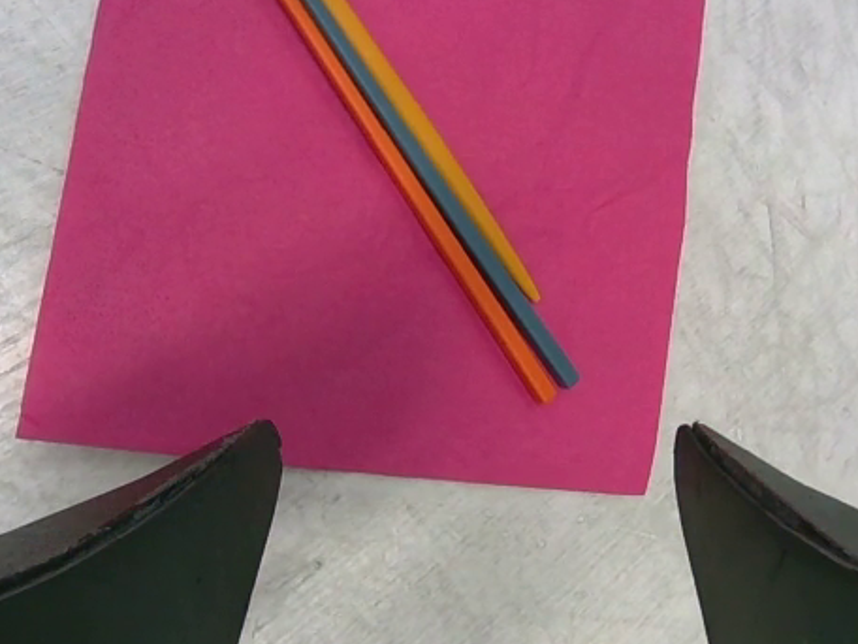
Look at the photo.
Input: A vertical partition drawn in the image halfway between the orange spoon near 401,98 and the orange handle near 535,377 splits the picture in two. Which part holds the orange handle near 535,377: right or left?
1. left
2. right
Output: 2
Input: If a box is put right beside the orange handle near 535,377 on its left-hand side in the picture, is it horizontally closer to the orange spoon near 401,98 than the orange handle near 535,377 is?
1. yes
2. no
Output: 1
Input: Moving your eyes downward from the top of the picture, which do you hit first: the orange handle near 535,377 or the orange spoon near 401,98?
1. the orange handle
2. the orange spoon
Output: 2
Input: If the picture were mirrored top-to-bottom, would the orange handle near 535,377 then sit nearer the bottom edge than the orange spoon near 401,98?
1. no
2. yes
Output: 1
